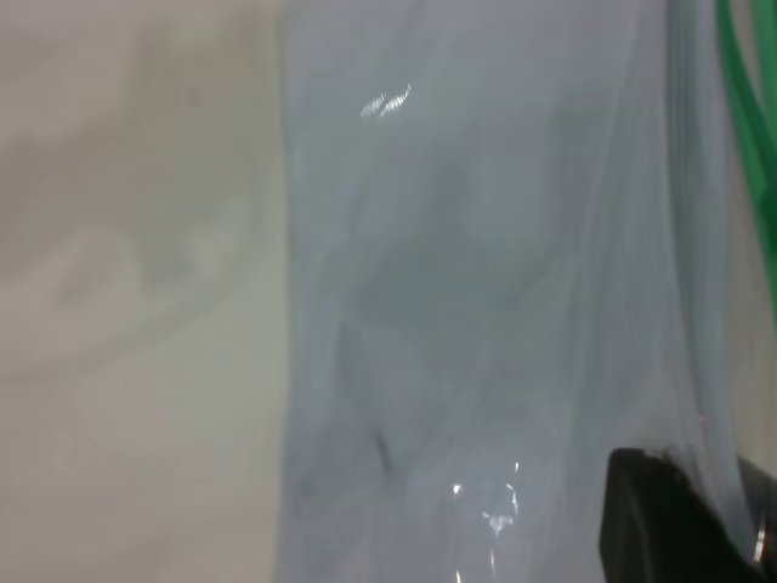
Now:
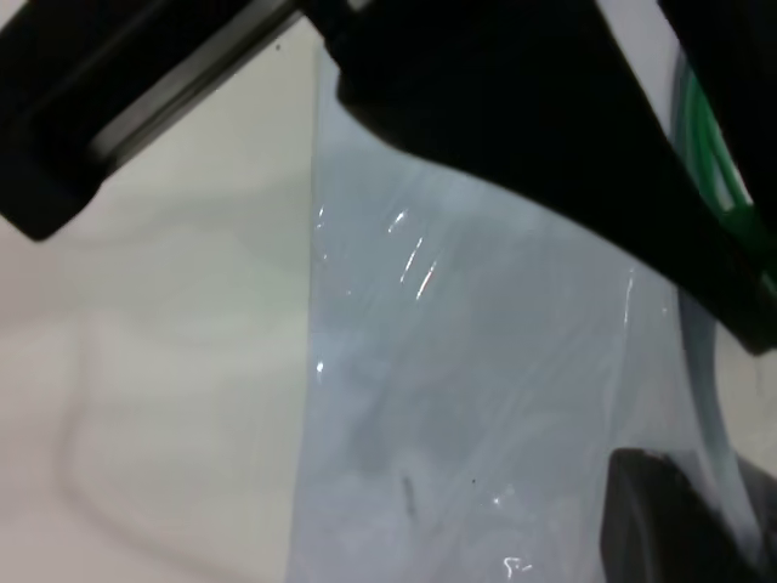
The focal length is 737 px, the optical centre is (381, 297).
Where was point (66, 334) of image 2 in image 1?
[70, 433]
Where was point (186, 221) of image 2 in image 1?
[149, 290]
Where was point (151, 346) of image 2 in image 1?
[146, 420]
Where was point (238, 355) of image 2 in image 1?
[225, 402]
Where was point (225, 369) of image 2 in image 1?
[216, 420]
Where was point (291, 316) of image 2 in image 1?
[265, 348]
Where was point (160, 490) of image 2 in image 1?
[186, 556]
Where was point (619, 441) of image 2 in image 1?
[612, 371]
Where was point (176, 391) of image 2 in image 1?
[178, 456]
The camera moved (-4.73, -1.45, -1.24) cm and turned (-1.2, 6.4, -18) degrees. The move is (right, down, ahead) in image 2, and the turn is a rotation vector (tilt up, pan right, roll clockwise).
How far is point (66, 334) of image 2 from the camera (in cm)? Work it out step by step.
Match in image 1: (70, 433)
Lens distortion: small
Corrected for the turn = (70, 433) rotated by (1.2, -6.4, 18) degrees = (-57, 303)
Disparity in x = -57 − 66 = -123 px
Pixels from centre = -57 − 381 = -438 px
Depth = (focal length × move right − pixels from centre × move ahead) / disparity = (737 × (-4.73) − (-438) × (-1.24)) / (-123) = (-3486.01 − 543.12) / (-123) = -4029.13 / (-123) = 32.8 cm
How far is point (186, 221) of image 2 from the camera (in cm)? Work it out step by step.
Match in image 1: (149, 290)
Lens distortion: small
Corrected for the turn = (149, 290) rotated by (1.2, -6.4, 18) degrees = (73, 186)
Disparity in x = 73 − 186 = -113 px
Pixels from centre = 73 − 381 = -308 px
Depth = (focal length × move right − pixels from centre × move ahead) / disparity = (737 × (-4.73) − (-308) × (-1.24)) / (-113) = (-3486.01 − 381.92) / (-113) = -3867.93 / (-113) = 34.2 cm
